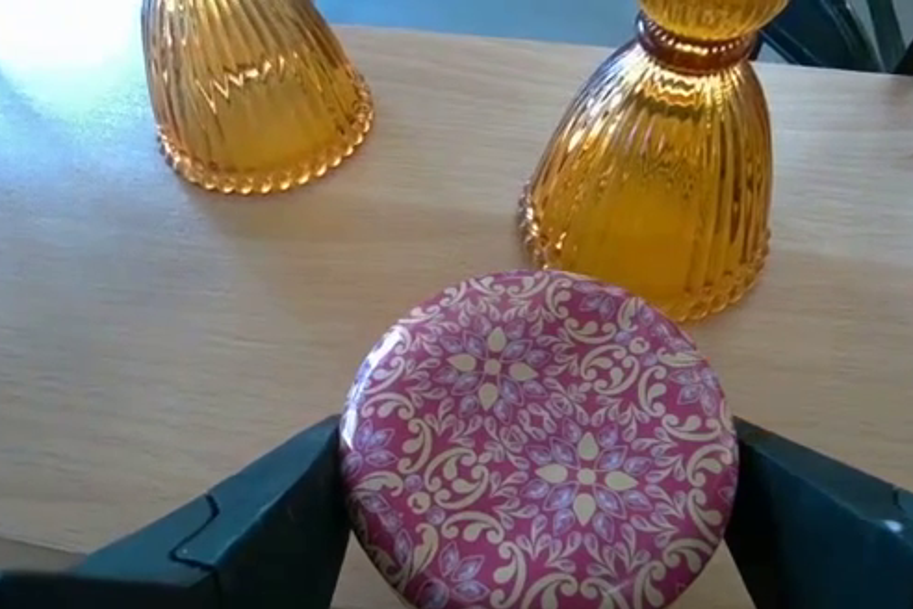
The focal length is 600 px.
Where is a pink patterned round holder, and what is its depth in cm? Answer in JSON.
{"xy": [540, 444], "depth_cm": 8.7}
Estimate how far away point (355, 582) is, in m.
0.124
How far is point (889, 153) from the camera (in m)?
0.188
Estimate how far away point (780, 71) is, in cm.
20.8
